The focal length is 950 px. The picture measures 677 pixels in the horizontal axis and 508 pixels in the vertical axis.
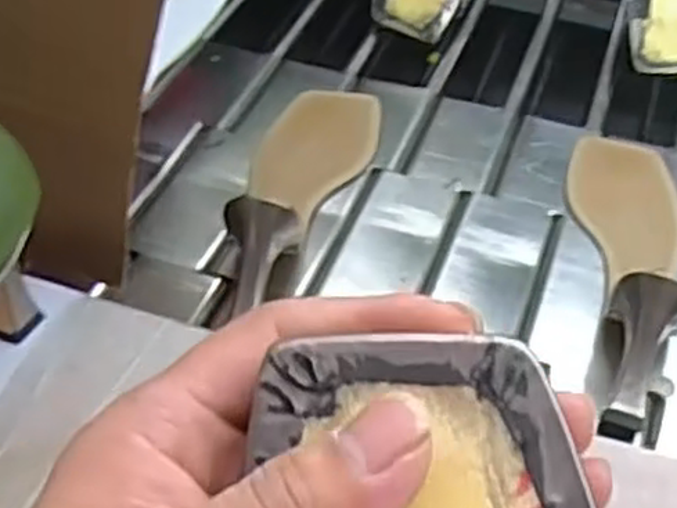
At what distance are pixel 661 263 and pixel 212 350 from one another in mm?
435

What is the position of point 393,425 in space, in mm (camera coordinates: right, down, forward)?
(11, 34, 190)

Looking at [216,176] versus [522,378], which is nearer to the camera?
[522,378]

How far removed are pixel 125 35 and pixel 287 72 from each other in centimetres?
31.0

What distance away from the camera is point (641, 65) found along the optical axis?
70.1 centimetres

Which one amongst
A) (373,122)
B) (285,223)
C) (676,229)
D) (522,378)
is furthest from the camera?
(373,122)

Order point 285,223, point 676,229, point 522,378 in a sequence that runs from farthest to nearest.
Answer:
point 676,229 → point 285,223 → point 522,378

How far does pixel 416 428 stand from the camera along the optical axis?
189mm

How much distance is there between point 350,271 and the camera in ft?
1.94

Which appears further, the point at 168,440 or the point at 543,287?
the point at 543,287

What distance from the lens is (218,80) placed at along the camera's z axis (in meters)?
0.73

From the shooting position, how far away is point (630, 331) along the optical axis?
50.8 cm

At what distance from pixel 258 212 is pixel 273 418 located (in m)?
0.34

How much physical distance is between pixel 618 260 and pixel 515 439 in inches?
16.45

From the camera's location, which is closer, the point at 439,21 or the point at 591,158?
the point at 591,158

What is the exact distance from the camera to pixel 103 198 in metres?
0.48

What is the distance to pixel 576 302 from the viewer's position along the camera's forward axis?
57.2 centimetres

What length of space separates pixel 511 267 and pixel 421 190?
0.09 meters

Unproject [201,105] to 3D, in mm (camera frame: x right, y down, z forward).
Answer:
(-100, -109, 705)

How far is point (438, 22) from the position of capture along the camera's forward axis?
748 millimetres

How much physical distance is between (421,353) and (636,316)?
33.4 centimetres

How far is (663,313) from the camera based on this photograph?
49.7 centimetres

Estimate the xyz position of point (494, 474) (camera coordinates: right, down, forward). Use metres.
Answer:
(0.032, 0.045, 0.198)
